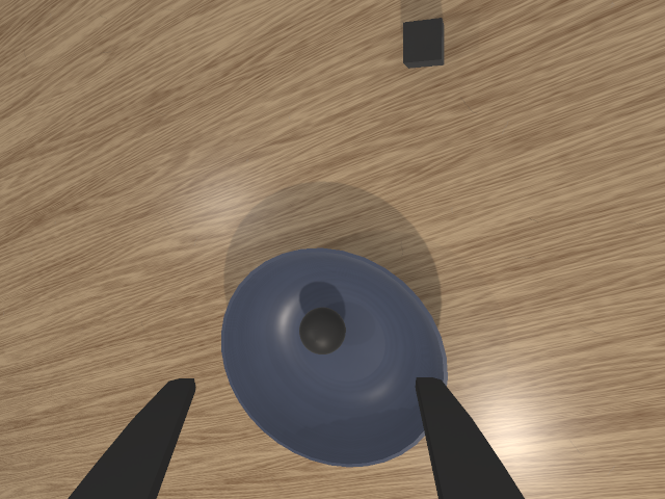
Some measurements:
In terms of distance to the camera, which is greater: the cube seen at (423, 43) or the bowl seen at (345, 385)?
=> the bowl
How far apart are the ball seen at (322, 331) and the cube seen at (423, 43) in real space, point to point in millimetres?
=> approximately 226 mm
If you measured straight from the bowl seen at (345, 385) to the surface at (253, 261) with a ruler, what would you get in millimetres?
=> approximately 142 mm
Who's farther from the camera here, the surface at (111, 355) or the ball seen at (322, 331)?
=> the surface at (111, 355)
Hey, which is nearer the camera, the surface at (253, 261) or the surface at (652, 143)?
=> the surface at (652, 143)
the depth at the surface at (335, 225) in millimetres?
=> approximately 383 mm
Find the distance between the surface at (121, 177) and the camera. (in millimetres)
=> approximately 436 mm
